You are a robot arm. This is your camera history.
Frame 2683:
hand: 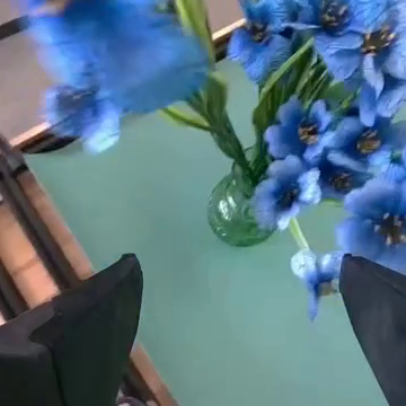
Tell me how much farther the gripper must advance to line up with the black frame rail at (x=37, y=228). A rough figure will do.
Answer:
10 inches
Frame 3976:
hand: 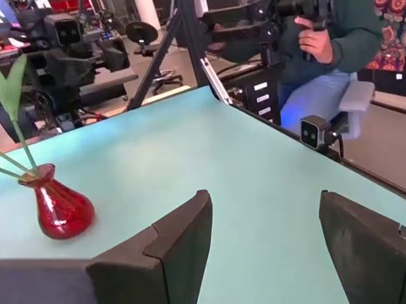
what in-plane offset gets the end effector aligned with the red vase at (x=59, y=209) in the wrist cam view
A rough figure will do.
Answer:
left: 10 inches, down: 6 inches
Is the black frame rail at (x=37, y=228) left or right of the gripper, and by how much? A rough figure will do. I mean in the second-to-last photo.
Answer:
left: 8 inches
